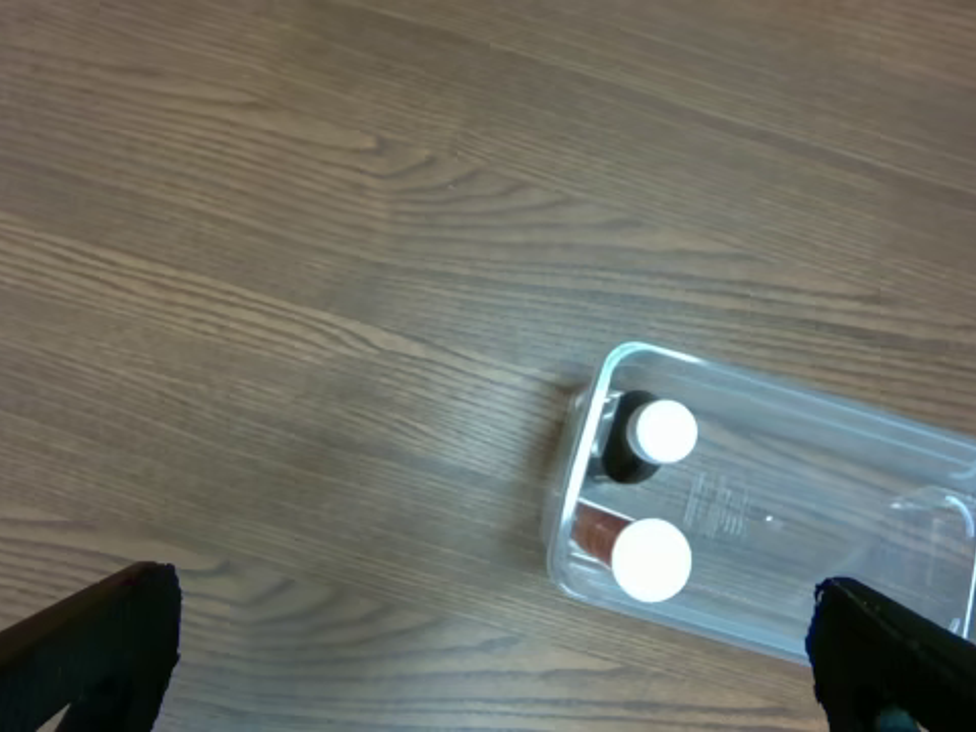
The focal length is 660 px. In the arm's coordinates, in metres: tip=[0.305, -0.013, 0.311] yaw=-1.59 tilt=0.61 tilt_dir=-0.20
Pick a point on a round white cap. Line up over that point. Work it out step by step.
Round white cap: pixel (649, 550)
Going straight down, the gripper lands at: (426, 494)
Offset right in the image ≈ 0.090 m
Offset up in the image ≈ -0.016 m
Image right, in the arm's axes = (cos(yaw), sin(yaw)) = (cos(-1.59), sin(-1.59)) = (-0.019, -1.000)
Image up, in the arm's axes = (-sin(yaw), cos(yaw)) = (1.000, -0.019)
Move = offset right * image right + offset up * image up = 0.090 * (-0.019, -1.000) + (-0.016) * (1.000, -0.019) = (-0.018, -0.090) m
Goal = tip + move = (0.305, -0.013) + (-0.018, -0.090) = (0.287, -0.103) m
Length of the move = sqrt((-0.018)^2 + (-0.090)^2) = 0.092 m
Lined up already (within 0.02 m)? 0.092 >= 0.02, so no
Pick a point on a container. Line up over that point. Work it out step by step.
Container: pixel (822, 489)
Going straight down, the gripper lands at: (426, 494)
Offset right in the image ≈ 0.263 m
Offset up in the image ≈ 0.004 m
Image right, in the arm's axes = (cos(yaw), sin(yaw)) = (cos(-1.59), sin(-1.59)) = (-0.019, -1.000)
Image up, in the arm's axes = (-sin(yaw), cos(yaw)) = (1.000, -0.019)
Move = offset right * image right + offset up * image up = 0.263 * (-0.019, -1.000) + 0.004 * (1.000, -0.019) = (-0.001, -0.263) m
Goal = tip + move = (0.305, -0.013) + (-0.001, -0.263) = (0.304, -0.276) m
Length of the move = sqrt((-0.001)^2 + (-0.263)^2) = 0.263 m
Lined up already (within 0.02 m)? 0.263 >= 0.02, so no
